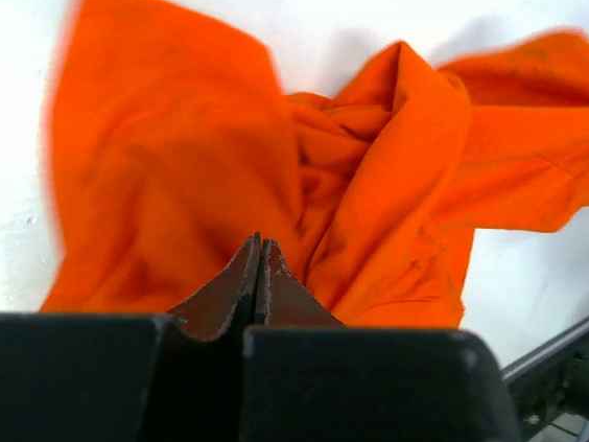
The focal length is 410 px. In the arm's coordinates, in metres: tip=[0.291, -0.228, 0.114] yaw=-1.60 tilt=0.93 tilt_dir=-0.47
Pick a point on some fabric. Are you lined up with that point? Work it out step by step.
Fabric: pixel (184, 154)
Where the gripper would land, going straight down: (194, 220)
Error right in the picture: about -0.003 m
Error up in the picture: about 0.036 m
Picture right, in the arm's axes = (cos(yaw), sin(yaw)) = (cos(-1.60), sin(-1.60)) = (-0.029, -1.000)
Picture up, in the arm's axes = (-sin(yaw), cos(yaw)) = (1.000, -0.029)
Move = error right * picture right + error up * picture up = -0.003 * (-0.029, -1.000) + 0.036 * (1.000, -0.029) = (0.036, 0.002) m
New position = tip + move = (0.291, -0.228) + (0.036, 0.002) = (0.327, -0.226) m
Length of the move = sqrt(0.036^2 + 0.002^2) = 0.036 m
Lined up (within 0.02 m)? 0.036 >= 0.02, so no
